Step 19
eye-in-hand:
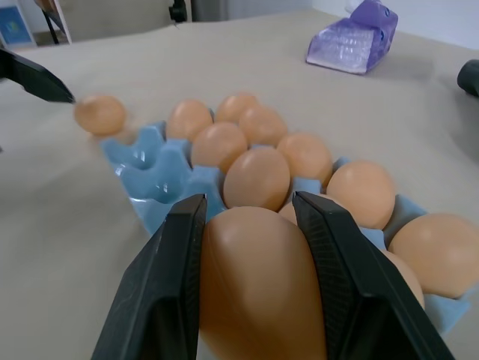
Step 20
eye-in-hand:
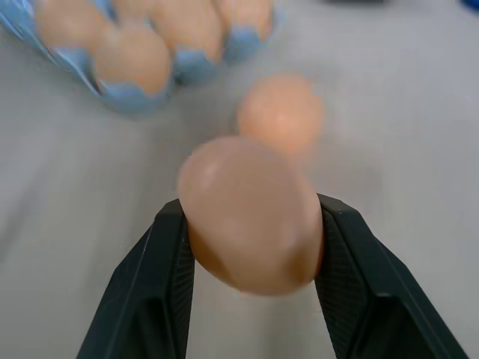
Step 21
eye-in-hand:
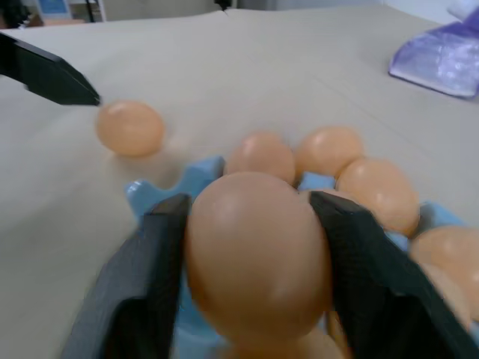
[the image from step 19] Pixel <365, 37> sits 43.4 centimeters from the camera.
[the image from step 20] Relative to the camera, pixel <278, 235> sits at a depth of 7.0 centimeters.
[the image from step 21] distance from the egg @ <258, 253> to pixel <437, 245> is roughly 11.7 centimeters
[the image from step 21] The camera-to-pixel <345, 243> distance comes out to 7.1 centimeters.
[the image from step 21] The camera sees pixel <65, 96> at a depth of 17.6 centimeters.
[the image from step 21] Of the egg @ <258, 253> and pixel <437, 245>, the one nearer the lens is the egg @ <258, 253>.
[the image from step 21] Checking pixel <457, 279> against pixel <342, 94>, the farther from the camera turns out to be pixel <342, 94>.
